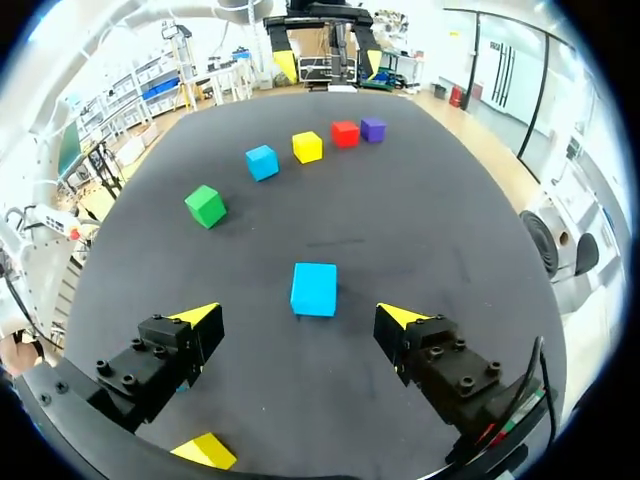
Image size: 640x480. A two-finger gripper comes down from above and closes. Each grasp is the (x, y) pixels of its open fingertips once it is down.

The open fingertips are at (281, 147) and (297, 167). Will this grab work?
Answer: No

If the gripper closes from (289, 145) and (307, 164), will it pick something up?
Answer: Yes

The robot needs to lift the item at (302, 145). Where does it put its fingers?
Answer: [[289, 156], [323, 147]]

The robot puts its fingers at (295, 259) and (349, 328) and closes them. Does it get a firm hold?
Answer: Yes

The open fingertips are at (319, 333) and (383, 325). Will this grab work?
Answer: No

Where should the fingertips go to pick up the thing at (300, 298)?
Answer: [[280, 294], [347, 295]]

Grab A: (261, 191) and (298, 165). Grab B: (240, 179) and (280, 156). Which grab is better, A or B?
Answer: B

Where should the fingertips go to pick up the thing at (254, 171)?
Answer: [[244, 176], [281, 160]]

